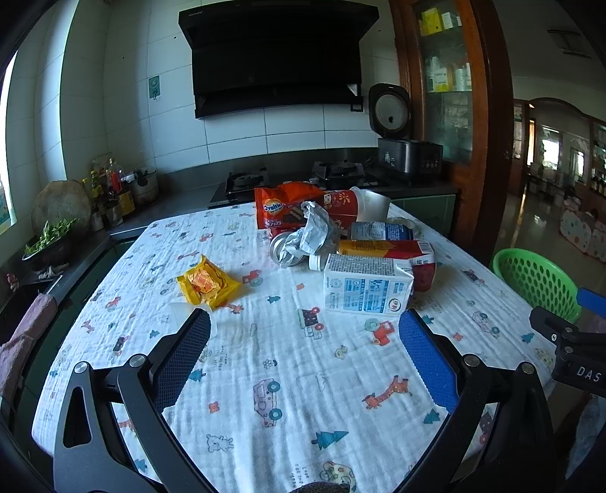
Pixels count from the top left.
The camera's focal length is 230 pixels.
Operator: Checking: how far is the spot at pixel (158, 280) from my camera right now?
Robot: 38.0 centimetres.
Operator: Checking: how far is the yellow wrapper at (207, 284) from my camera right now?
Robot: 33.5 centimetres.
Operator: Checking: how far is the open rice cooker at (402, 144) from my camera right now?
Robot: 87.4 centimetres.
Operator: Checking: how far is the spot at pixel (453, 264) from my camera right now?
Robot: 35.8 centimetres.
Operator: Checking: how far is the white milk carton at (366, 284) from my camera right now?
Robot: 26.0 centimetres.
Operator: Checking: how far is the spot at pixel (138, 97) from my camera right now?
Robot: 84.8 centimetres.
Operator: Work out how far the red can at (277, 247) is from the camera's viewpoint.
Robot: 36.8 centimetres.
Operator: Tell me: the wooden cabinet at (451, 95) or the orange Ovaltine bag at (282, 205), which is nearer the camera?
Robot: The orange Ovaltine bag.
